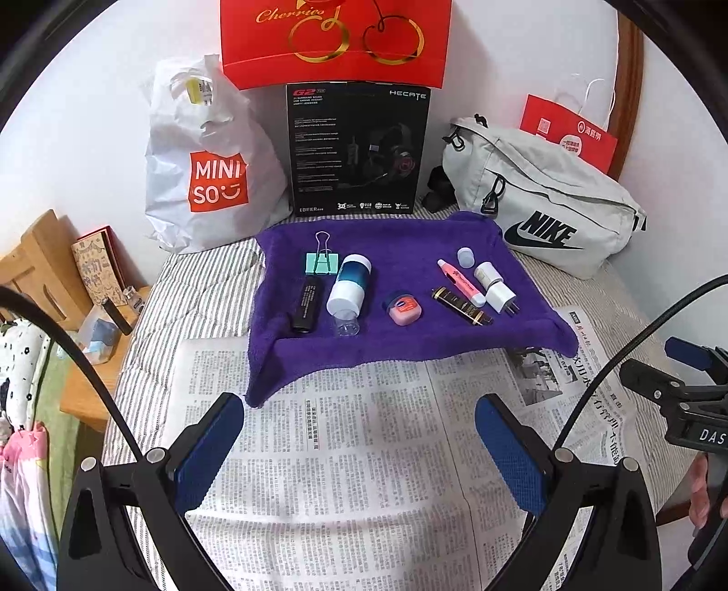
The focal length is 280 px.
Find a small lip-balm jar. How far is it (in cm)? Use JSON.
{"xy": [403, 308], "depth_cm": 29.7}
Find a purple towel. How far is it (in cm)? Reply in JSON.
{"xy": [403, 251], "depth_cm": 39.2}
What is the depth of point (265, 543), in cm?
15.5
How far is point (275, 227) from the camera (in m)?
0.367
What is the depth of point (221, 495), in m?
0.180
